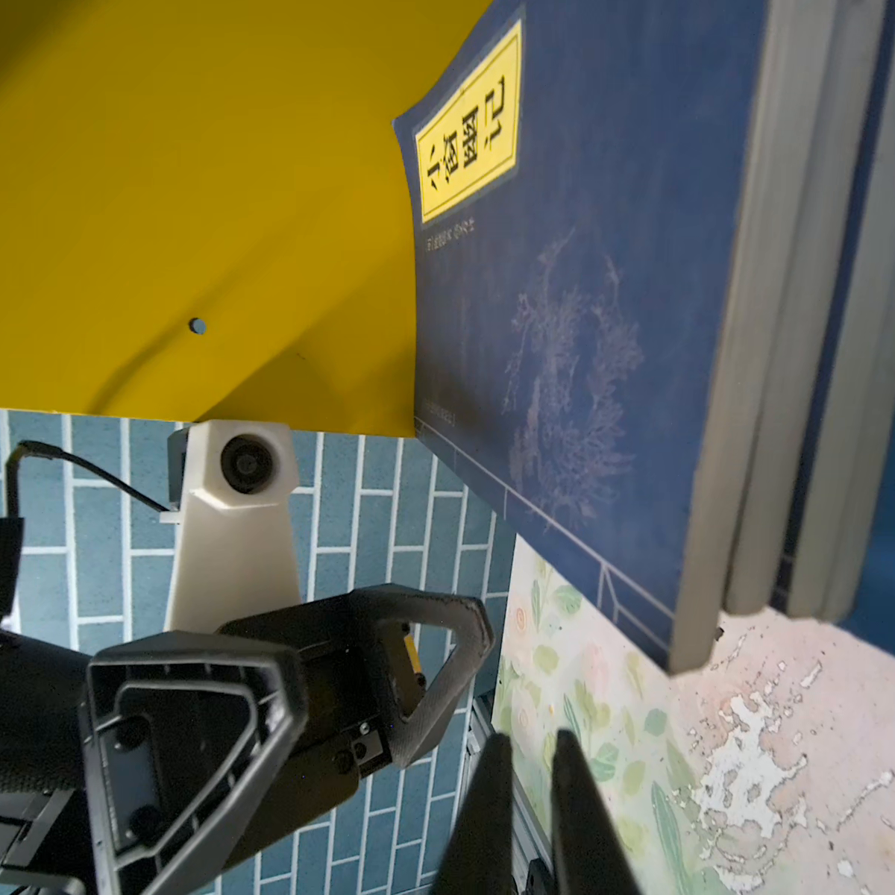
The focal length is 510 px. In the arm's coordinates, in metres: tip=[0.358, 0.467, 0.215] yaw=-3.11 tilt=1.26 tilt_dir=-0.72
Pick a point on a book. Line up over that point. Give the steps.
Book: pixel (632, 144)
Going straight down, the gripper lands at: (731, 727)
Gap right in the image ≈ 0.037 m (measured in the arm's xy plane; from this camera angle, the point appears left of the landing spot)
Gap up in the image ≈ 0.098 m
Image right, in the arm's axes = (cos(yaw), sin(yaw)) = (cos(-3.11), sin(-3.11)) = (-1.000, -0.032)
Image up, in the arm's axes = (-sin(yaw), cos(yaw)) = (0.032, -1.000)
Move = gap right × image right + gap up × image up = 0.037 × (-1.000, -0.032) + 0.098 × (0.032, -1.000) = (-0.034, -0.099) m
Goal = tip + move = (0.358, 0.467) + (-0.034, -0.099) = (0.324, 0.368) m
Length of the move = √((-0.034)² + (-0.099)²) = 0.105 m
Lined up before the move (within 0.02 m)? 0.105 ≥ 0.02, so no
